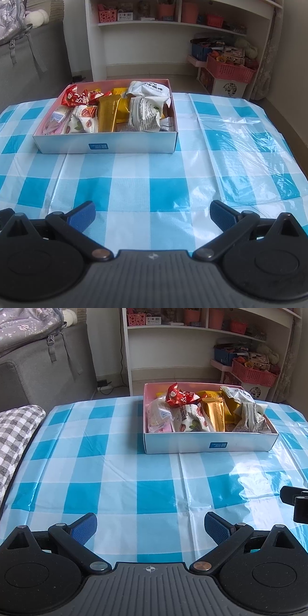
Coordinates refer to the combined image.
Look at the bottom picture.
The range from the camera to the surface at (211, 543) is 20.1 centimetres.
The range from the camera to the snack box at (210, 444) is 28.7 centimetres.
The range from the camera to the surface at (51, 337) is 40.3 centimetres.
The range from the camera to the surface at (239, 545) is 7.0 centimetres.
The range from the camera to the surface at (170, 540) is 20.7 centimetres.
